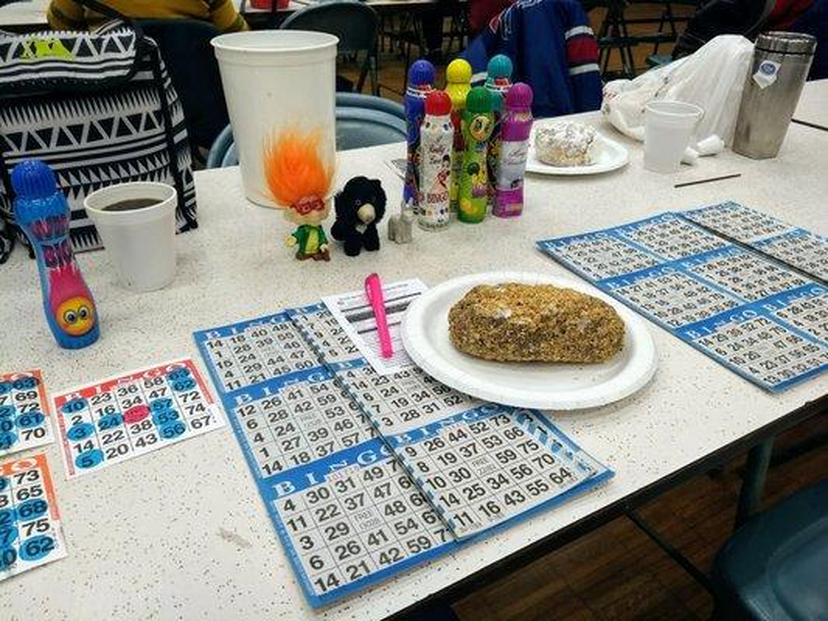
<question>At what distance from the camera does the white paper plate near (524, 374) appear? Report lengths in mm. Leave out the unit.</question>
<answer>755</answer>
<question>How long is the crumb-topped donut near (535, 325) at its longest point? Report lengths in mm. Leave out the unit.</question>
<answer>145</answer>
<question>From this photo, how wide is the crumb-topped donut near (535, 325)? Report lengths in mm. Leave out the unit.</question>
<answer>64</answer>
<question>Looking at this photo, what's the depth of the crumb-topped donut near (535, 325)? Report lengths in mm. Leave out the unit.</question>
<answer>744</answer>
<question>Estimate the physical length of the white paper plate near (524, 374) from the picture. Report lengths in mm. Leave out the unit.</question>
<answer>209</answer>
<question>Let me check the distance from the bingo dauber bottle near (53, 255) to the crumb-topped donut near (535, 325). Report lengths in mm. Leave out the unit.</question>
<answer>398</answer>
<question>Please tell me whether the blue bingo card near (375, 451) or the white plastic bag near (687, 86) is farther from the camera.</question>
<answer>white plastic bag</answer>
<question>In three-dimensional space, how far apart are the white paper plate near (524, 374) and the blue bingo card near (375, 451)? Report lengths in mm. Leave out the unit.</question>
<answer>158</answer>
